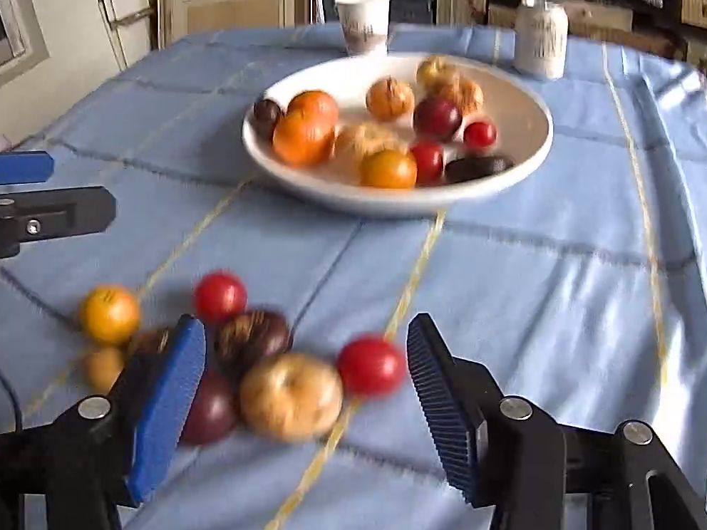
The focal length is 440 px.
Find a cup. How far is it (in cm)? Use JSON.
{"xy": [362, 11], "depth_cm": 50.4}
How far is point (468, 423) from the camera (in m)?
0.072
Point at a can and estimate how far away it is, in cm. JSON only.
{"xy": [540, 23], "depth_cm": 41.3}
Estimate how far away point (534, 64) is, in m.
0.446
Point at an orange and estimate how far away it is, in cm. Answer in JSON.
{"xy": [303, 139], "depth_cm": 32.3}
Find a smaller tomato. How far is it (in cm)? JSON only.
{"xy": [370, 365], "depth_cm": 18.7}
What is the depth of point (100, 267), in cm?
29.6
